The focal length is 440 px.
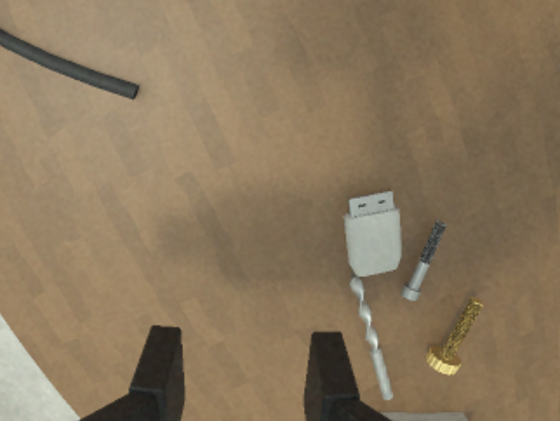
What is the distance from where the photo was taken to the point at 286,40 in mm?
169

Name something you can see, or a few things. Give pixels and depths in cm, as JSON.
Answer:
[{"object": "plug", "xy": [373, 232], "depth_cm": 18.9}, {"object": "bolt", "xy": [423, 261], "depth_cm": 19.9}]

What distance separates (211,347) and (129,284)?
51 millimetres

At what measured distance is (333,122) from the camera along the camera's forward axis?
0.182 metres

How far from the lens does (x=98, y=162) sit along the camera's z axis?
0.179 meters

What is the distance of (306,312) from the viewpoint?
0.689ft

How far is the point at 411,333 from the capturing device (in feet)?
0.722

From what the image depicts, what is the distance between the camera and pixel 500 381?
241 millimetres

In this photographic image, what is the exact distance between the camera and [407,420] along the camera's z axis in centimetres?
23.2

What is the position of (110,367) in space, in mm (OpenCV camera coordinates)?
(-88, 84, 213)

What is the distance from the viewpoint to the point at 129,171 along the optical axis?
0.594ft

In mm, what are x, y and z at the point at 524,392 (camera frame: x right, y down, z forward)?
(162, 121, 248)
